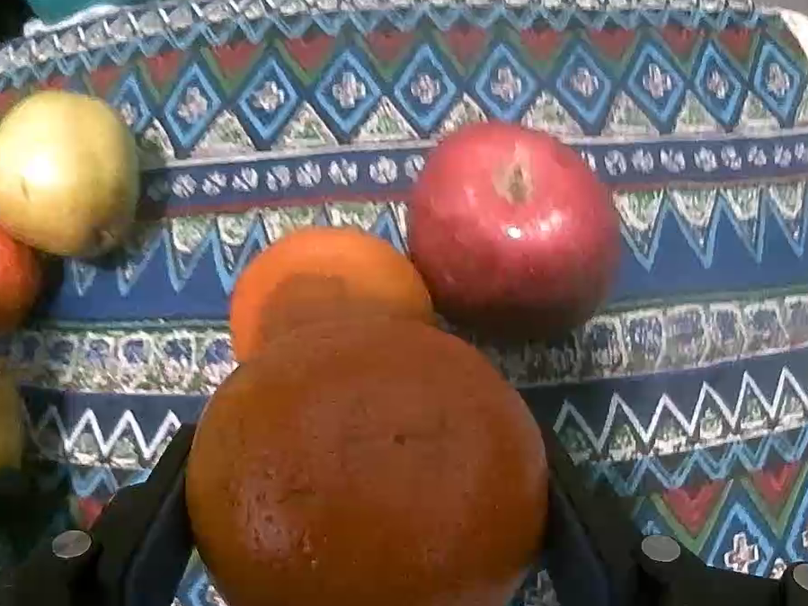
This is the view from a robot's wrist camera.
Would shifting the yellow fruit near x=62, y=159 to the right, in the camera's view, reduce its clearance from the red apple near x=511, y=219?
yes

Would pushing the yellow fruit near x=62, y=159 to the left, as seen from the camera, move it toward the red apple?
no

